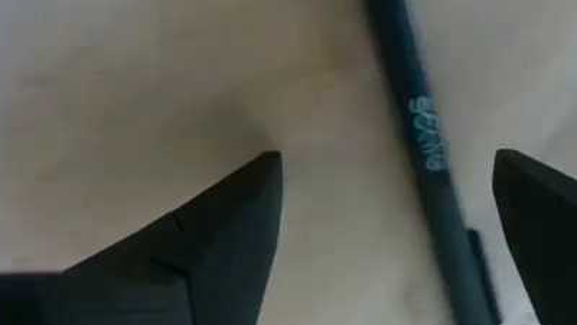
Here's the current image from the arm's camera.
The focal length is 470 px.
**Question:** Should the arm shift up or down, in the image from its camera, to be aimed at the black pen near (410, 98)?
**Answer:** up

